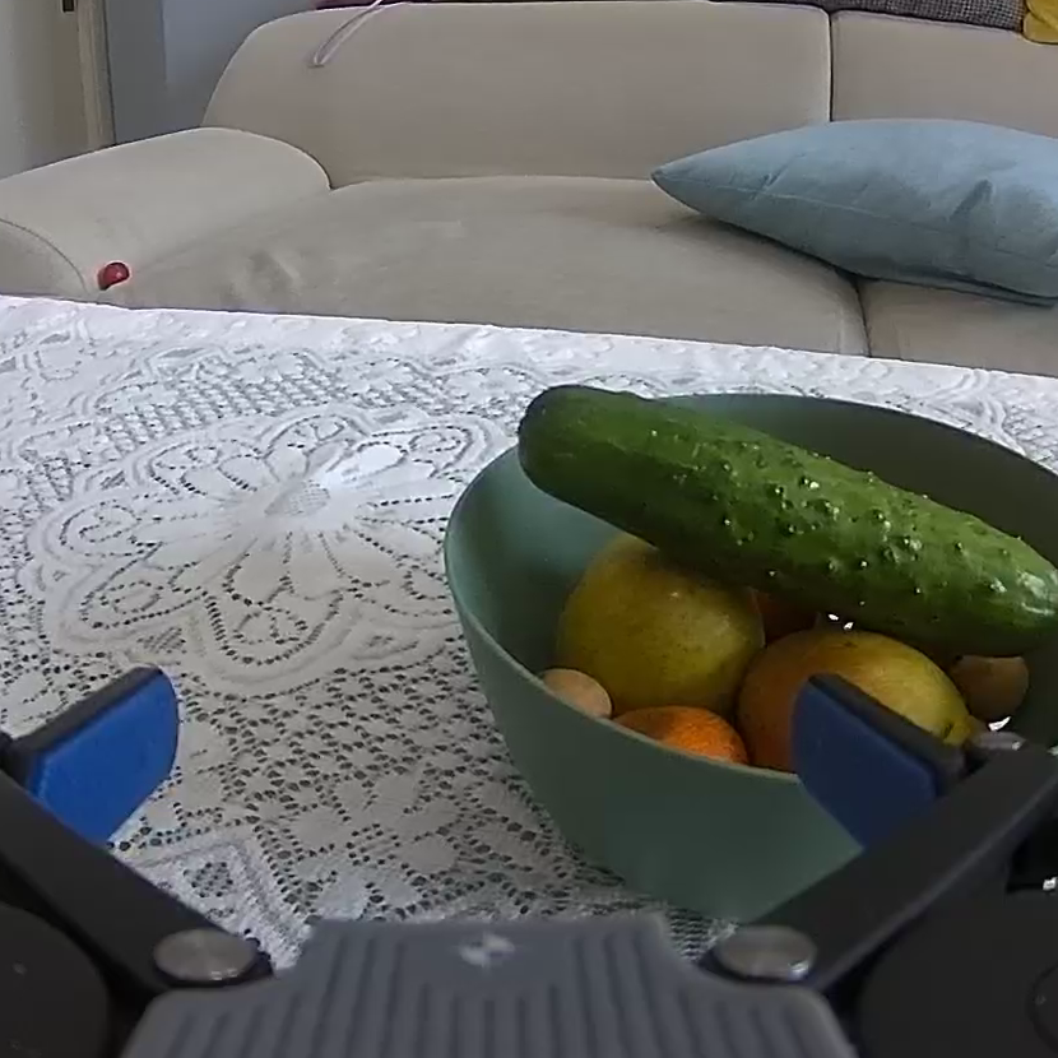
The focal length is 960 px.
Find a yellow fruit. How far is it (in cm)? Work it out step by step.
Position in the image: (646, 626)
Opposite edges: (567, 599), (740, 678)
Size in the image = sqrt((740 - 567)^2 + (678 - 599)^2) = 190 px
True size: about 5.4 cm
Depth = focal length * true size / size in the image = 960 * 5.4 / 190 = 27.3 cm
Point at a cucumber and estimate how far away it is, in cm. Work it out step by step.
Position in the image: (739, 505)
Opposite edges: (767, 592), (820, 455)
Size in the image = sqrt((820 - 767)^2 + (592 - 455)^2) = 147 px
True size: about 3.8 cm
Depth = focal length * true size / size in the image = 960 * 3.8 / 147 = 24.8 cm
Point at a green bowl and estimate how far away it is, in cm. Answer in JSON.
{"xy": [718, 839], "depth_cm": 17.7}
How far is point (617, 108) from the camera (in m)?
1.300
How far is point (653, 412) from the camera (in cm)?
24.3
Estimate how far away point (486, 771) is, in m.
0.282
